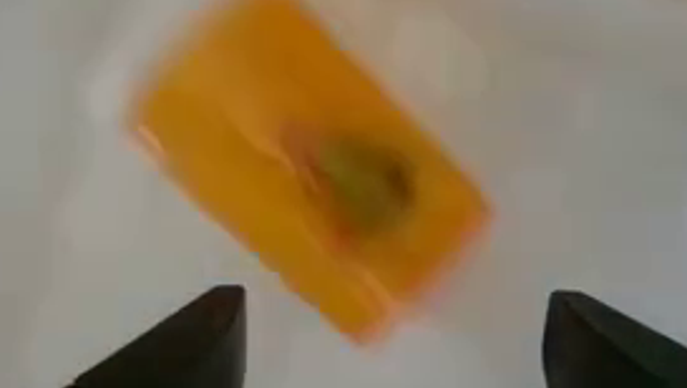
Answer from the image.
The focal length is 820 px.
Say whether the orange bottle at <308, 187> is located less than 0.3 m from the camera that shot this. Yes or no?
yes
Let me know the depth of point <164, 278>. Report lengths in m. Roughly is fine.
0.19 m
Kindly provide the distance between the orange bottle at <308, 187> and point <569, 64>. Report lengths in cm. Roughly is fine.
6 cm
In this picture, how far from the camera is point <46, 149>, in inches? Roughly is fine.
7 in
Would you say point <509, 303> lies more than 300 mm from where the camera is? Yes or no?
no
